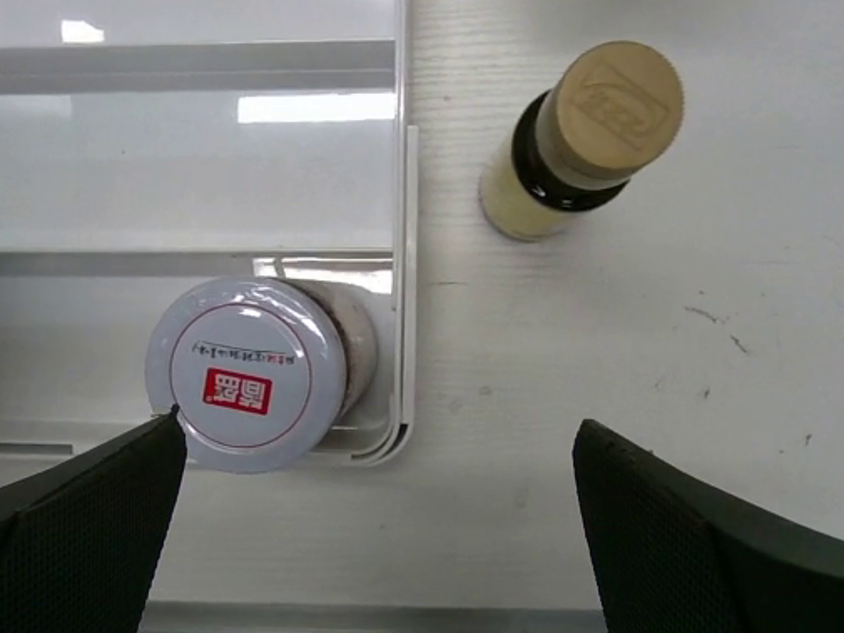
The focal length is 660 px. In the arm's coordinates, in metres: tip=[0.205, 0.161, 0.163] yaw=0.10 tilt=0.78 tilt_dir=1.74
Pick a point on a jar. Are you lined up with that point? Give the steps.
Jar: at (261, 359)
Spot straight below the gripper: (409, 374)
Error right in the image ≈ -0.041 m
Error up in the image ≈ 0.012 m
Image right, in the arm's axes = (cos(yaw), sin(yaw)) = (cos(0.10), sin(0.10)) = (0.995, 0.100)
Image up, in the arm's axes = (-sin(yaw), cos(yaw)) = (-0.100, 0.995)
Move = error right × image right + error up × image up = -0.041 × (0.995, 0.100) + 0.012 × (-0.100, 0.995) = (-0.042, 0.008) m
Goal = tip + move = (0.205, 0.161) + (-0.042, 0.008) = (0.163, 0.169) m
Distance to move = √((-0.042)² + 0.008²) = 0.043 m
Lined up (within 0.02 m)? 0.043 ≥ 0.02, so no
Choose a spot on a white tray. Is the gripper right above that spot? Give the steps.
White tray: at (112, 131)
Spot straight below the gripper: (409, 374)
Error right in the image ≈ -0.134 m
Error up in the image ≈ 0.104 m
Image right, in the arm's axes = (cos(yaw), sin(yaw)) = (cos(0.10), sin(0.10)) = (0.995, 0.100)
Image up, in the arm's axes = (-sin(yaw), cos(yaw)) = (-0.100, 0.995)
Move = error right × image right + error up × image up = -0.134 × (0.995, 0.100) + 0.104 × (-0.100, 0.995) = (-0.144, 0.090) m
Goal = tip + move = (0.205, 0.161) + (-0.144, 0.090) = (0.061, 0.251) m
Distance to move = √((-0.144)² + 0.090²) = 0.170 m
Lined up (within 0.02 m)? 0.170 ≥ 0.02, so no
